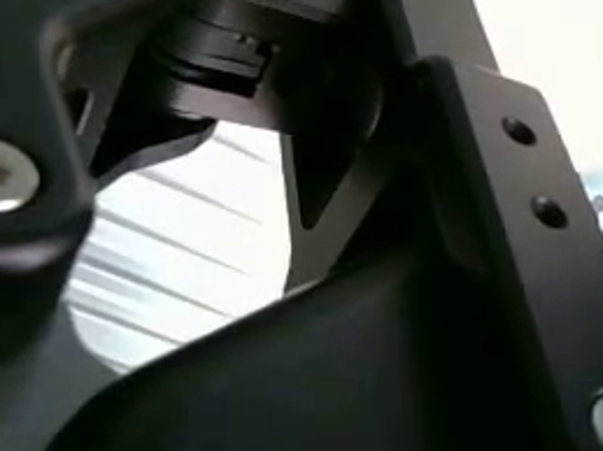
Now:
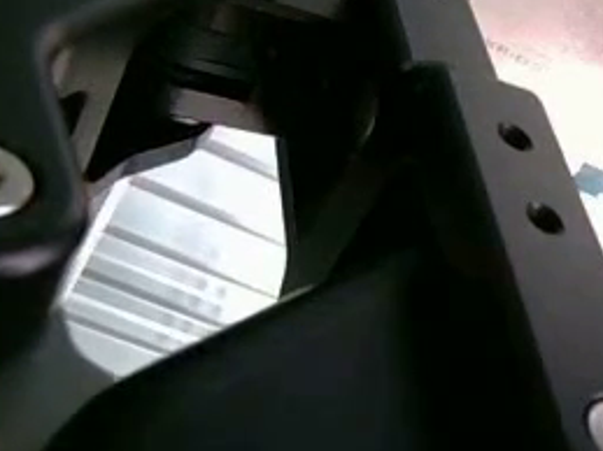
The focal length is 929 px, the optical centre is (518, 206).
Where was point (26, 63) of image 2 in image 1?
on the gripper
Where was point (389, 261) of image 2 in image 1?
on the gripper
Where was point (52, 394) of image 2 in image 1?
on the gripper
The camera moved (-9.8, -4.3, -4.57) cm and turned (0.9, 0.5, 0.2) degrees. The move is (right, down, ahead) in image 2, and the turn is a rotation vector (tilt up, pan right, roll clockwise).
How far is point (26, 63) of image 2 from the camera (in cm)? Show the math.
In image 1: it moves with the camera, so can't triangulate
Depth: about 7.2 cm
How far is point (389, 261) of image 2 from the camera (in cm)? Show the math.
In image 1: it moves with the camera, so can't triangulate
Depth: about 8.3 cm
